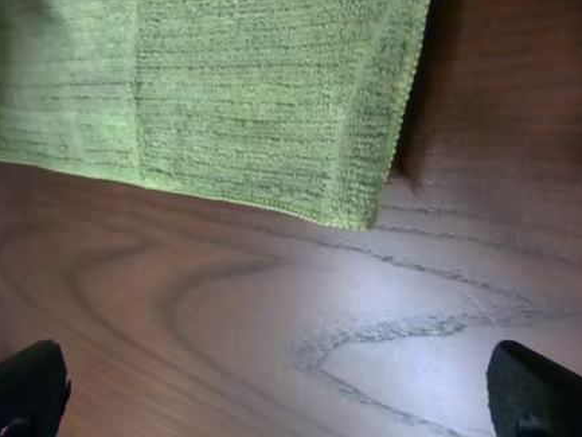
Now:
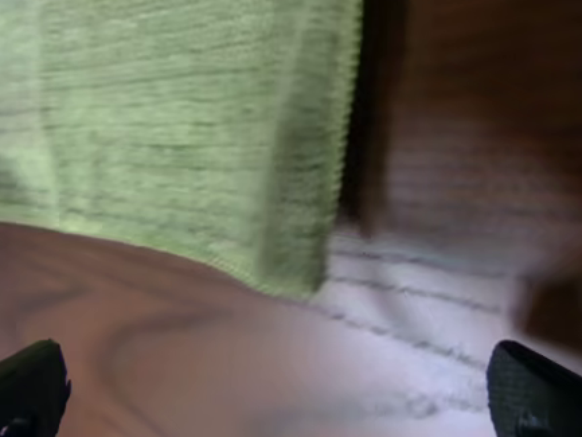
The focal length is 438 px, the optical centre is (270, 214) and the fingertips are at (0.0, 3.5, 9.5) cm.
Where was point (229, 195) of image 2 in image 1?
[302, 160]
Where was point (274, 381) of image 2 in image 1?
[326, 312]
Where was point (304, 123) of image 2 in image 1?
[375, 103]
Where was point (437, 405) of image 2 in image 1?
[464, 323]
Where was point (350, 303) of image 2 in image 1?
[398, 246]
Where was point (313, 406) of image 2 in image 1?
[357, 329]
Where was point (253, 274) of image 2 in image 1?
[320, 215]
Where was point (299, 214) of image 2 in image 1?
[365, 167]
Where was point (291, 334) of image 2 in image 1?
[345, 272]
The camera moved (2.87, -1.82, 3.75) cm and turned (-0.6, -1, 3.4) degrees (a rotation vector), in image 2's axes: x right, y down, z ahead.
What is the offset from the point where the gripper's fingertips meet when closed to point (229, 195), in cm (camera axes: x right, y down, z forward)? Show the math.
In image 1: (302, 160)
Lens distortion: small
With the camera's turn undone = (302, 160) rotated by (0.6, 1, -3.4) degrees = (306, 153)
Shift in x = 306 - 229 = 77 px
Pixels from centre = 306 - 270 = 36 px
Depth = (focal length * move right - pixels from centre * move ahead) / shift = (438 * 2.87 - 36 * 3.75) / 77 = (1257.06 - 135) / 77 = 1122.06 / 77 = 14.6 cm
Right of the camera = (x - centre x) * depth / focal length = (229 - 270) * 14.6 / 438 = -1.4 cm
Down from the camera = (y - centre y) * depth / focal length = (195 - 214) * 14.6 / 438 = -0.6 cm
From the fingertips = (right, down, depth) - fingertips = (-1.4, -0.6, 14.6) - (0.0, 3.5, 9.5) = (-1.4, -4.1, 5.1) cm
Between the fingers? no
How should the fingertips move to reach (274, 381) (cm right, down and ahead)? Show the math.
In image 1: (326, 312)
Lens distortion: small
With the camera's turn undone = (326, 312) rotated by (0.6, 1, -3.4) degrees = (339, 304)
Shift in y = 304 - 381 = -77 px
Pixels from centre = 304 - 214 = 90 px
Depth = (focal length * move down - pixels from centre * move ahead) / shift = (438 * (-1.82) - 90 * 3.75) / (-77) = (-797.16 - 337.5) / (-77) = -1134.66 / (-77) = 14.7 cm
Right of the camera = (x - centre x) * depth / focal length = (274 - 270) * 14.7 / 438 = 0.1 cm
Down from the camera = (y - centre y) * depth / focal length = (381 - 214) * 14.7 / 438 = 5.6 cm
From the fingertips = (right, down, depth) - fingertips = (0.1, 5.6, 14.7) - (0.0, 3.5, 9.5) = (0.1, 2.1, 5.2) cm
Between the fingers? no
